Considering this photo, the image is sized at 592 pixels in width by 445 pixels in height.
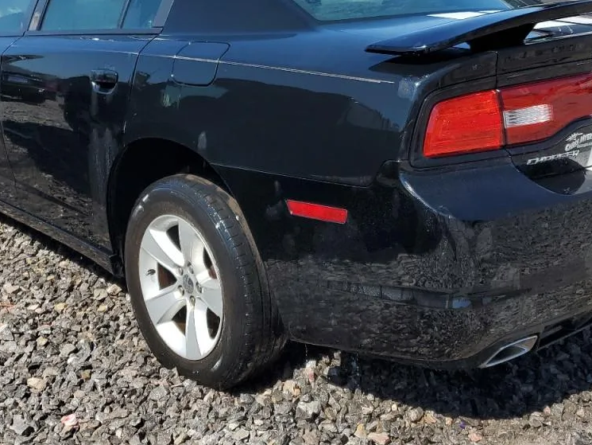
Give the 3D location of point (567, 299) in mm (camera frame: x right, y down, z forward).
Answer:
(750, 212, 2305)

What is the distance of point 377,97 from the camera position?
7.04 ft

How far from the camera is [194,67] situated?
2.61m

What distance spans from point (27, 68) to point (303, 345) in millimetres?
1591

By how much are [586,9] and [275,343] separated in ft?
4.44

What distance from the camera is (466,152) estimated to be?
2.16 m

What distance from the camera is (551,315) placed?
7.52 ft

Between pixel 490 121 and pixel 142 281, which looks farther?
pixel 142 281

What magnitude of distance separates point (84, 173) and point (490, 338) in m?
1.70

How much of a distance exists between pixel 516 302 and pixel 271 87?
91cm

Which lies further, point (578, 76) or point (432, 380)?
point (432, 380)

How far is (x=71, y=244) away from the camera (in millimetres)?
3425

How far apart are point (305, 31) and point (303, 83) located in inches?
10.5

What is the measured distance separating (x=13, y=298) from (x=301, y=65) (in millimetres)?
1990

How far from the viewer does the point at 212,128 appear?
2.53m

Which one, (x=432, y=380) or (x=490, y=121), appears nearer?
(x=490, y=121)

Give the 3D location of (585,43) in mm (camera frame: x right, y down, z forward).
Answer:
(808, -499, 2293)

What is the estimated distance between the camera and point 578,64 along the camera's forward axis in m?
2.29

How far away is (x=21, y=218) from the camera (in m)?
3.76

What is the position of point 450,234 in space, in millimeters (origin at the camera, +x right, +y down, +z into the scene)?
(390, 29, 2091)

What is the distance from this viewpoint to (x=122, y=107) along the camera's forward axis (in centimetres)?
285
